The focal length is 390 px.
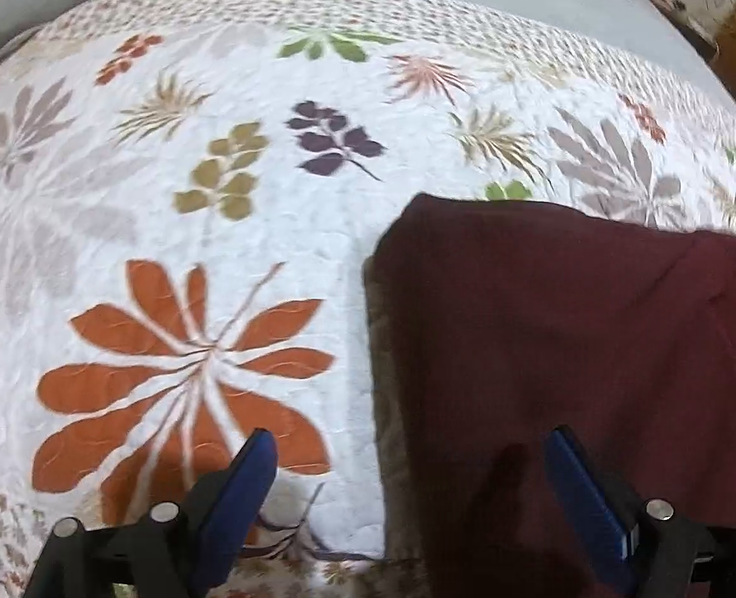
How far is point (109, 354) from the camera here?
171 millimetres

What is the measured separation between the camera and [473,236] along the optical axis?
0.607ft

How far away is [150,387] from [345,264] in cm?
12.4

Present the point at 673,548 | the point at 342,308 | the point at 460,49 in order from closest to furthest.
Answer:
1. the point at 673,548
2. the point at 342,308
3. the point at 460,49

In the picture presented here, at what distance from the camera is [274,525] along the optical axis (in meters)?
0.150

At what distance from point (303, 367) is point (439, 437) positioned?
0.073 metres

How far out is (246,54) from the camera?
31.0 centimetres

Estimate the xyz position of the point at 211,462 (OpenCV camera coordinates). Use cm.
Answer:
(-7.3, 7.2, 15.6)

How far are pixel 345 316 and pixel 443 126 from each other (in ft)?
0.632

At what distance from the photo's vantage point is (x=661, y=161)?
316mm

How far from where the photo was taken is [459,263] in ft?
0.588

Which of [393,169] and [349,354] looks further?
[393,169]

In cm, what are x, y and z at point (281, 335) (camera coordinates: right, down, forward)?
(-4.3, 1.8, 19.1)

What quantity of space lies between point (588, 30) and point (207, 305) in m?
0.711

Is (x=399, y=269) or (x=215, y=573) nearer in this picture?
(x=215, y=573)

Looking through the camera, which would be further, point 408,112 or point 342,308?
point 408,112

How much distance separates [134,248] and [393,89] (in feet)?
0.811

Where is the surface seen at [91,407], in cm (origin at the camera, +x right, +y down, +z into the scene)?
(-14.3, 5.1, 15.7)

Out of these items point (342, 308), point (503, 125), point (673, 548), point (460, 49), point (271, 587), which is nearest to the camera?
point (673, 548)

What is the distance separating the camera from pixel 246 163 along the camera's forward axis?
24.4 centimetres

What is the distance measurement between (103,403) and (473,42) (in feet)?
1.626

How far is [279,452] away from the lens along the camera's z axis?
6.49 inches

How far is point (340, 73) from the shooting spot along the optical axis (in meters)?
0.316
